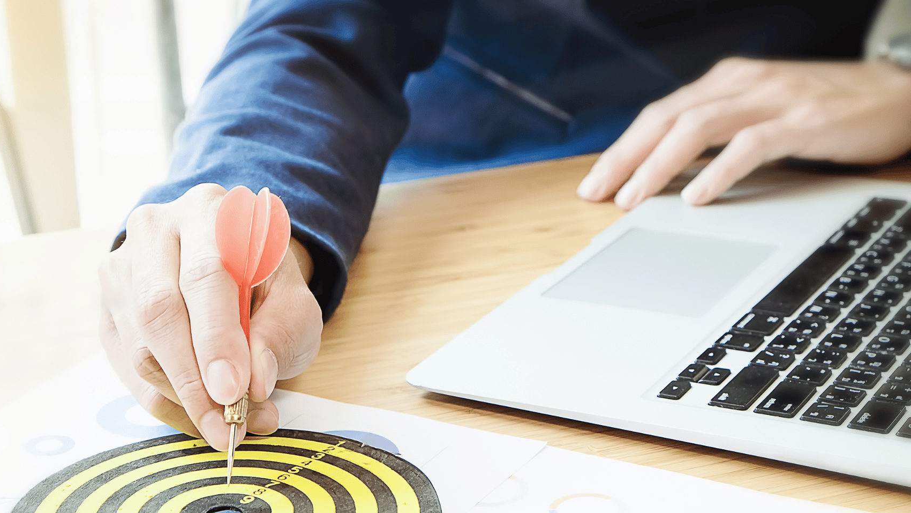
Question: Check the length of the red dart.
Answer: 120 mm, roughly.

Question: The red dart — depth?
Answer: I'd estimate 544 mm.

